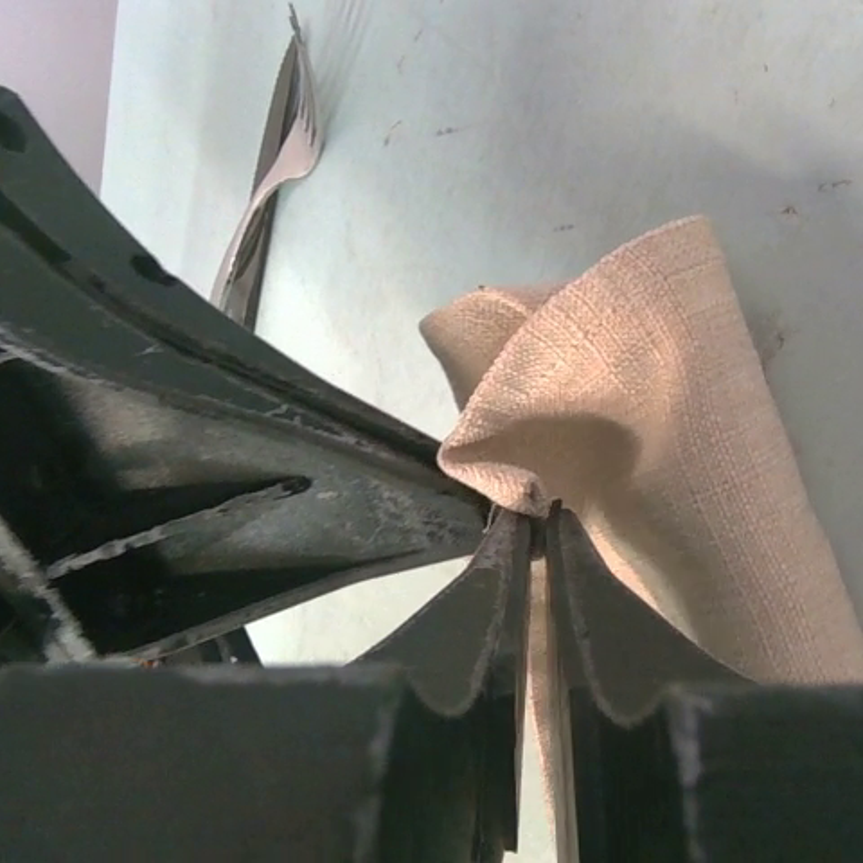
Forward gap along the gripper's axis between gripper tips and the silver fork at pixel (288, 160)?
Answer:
About 0.184m, forward only.
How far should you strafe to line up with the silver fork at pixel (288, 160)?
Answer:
For the silver fork at pixel (288, 160): 0.096m to the left.
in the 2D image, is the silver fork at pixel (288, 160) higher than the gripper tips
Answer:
Yes.
